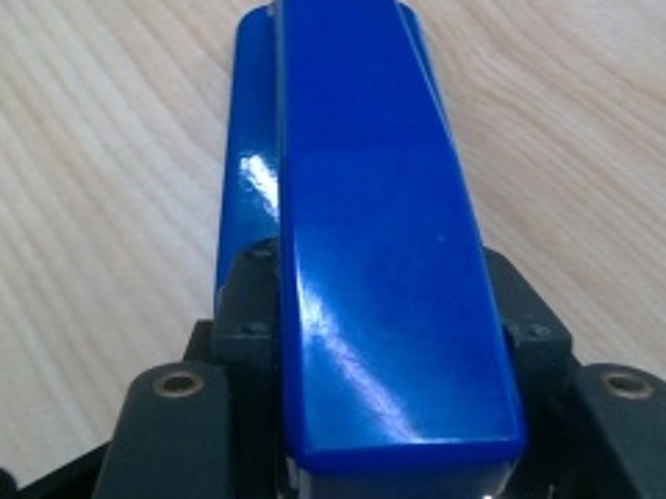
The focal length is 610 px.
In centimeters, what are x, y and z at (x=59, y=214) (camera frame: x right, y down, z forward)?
(-6.5, -0.8, 14.1)

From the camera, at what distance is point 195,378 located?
0.232 feet

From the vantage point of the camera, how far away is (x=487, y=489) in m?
0.07

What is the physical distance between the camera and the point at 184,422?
0.207 feet

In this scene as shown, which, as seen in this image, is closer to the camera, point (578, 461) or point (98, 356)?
point (578, 461)

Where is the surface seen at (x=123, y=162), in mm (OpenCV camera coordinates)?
(-52, -22, 148)

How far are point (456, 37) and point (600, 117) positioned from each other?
45mm

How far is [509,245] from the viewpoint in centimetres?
13.9

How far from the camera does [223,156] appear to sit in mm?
149

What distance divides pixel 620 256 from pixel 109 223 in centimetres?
11.8

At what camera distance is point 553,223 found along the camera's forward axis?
142mm

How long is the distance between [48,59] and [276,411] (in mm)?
135

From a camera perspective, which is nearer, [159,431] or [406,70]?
[159,431]

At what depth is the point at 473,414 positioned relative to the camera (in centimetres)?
6.8

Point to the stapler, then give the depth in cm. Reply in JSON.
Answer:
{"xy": [370, 206], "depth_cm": 8.9}

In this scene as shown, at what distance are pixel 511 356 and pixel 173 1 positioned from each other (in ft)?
0.49

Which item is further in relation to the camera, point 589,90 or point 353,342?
point 589,90

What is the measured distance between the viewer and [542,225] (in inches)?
5.59
